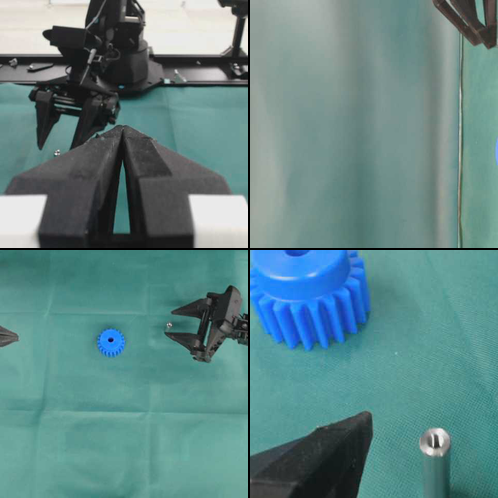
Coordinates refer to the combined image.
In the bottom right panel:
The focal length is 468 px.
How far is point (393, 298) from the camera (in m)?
0.286
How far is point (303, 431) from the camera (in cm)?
23.1
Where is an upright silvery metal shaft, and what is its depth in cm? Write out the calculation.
Pixel: (433, 469)
Edges: (423, 469), (450, 469)
Size in pixels = 450 - 423 = 27 px
Actual size: about 1.1 cm
Distance = focal length * actual size / size in pixels = 468 * 1.1 / 27 = 19.1 cm
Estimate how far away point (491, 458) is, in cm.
22.2
